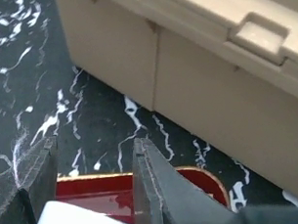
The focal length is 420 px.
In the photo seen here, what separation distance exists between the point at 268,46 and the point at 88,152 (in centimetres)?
21.0

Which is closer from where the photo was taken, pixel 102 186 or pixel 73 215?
pixel 73 215

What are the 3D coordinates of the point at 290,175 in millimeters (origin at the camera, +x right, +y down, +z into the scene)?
(107, 48, 334)

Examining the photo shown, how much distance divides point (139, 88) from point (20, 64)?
0.140 m

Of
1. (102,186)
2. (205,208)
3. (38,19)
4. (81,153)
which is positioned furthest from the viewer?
(38,19)

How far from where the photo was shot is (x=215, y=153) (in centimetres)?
38.6

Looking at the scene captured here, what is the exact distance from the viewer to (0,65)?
431 mm

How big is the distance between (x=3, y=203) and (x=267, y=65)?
0.572 ft

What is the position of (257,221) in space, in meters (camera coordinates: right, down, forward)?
(0.009, 0.009, 0.035)

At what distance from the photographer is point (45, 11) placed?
477 mm

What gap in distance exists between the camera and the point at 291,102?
26.7 centimetres

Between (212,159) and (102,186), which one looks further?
(212,159)

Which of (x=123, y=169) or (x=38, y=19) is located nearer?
(x=123, y=169)

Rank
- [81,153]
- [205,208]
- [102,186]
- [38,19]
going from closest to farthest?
[205,208]
[102,186]
[81,153]
[38,19]

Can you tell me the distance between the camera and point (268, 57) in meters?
0.223

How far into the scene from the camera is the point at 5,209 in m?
0.082

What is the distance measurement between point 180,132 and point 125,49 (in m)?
0.101

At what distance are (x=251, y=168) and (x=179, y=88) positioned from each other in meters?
0.096

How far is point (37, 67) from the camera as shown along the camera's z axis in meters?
0.431

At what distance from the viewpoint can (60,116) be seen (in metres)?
0.400

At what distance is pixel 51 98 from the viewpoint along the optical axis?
0.410 meters

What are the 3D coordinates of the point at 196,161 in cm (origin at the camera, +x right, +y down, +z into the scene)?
(4.1, 4.3, 38.2)
